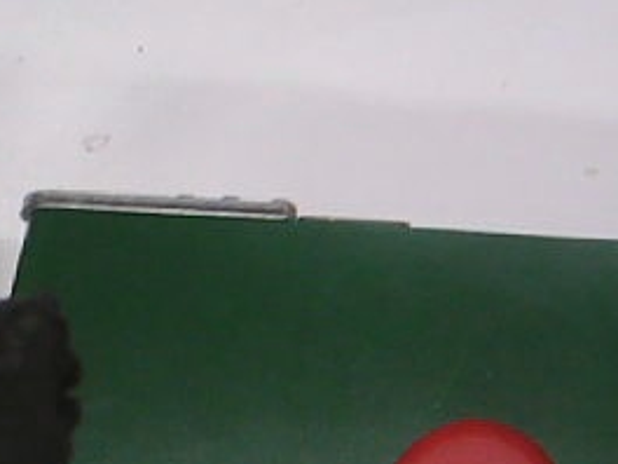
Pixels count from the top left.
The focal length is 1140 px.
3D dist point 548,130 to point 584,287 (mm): 105
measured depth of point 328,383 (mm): 314
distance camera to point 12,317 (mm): 104
